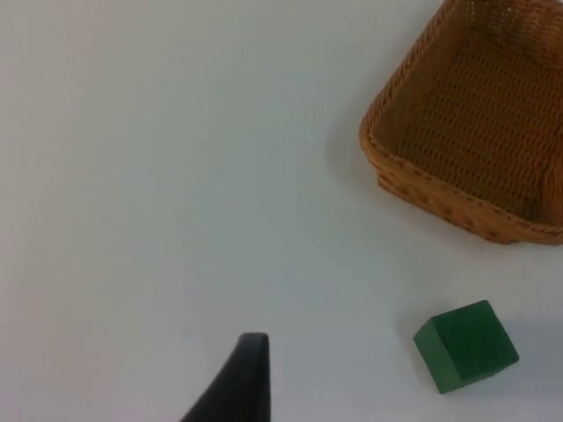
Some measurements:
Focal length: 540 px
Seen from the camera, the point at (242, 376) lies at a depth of 9.3 centimetres.
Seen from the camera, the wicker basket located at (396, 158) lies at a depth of 44.4 centimetres.
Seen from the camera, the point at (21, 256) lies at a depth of 45.0 centimetres.
